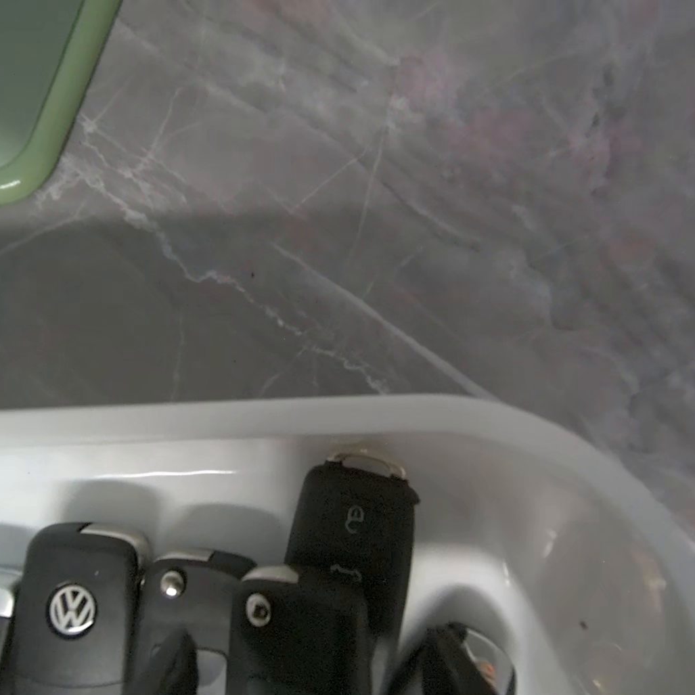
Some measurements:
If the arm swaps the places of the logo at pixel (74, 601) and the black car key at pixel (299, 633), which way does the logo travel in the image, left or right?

right

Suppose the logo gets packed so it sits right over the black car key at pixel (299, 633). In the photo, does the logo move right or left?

right

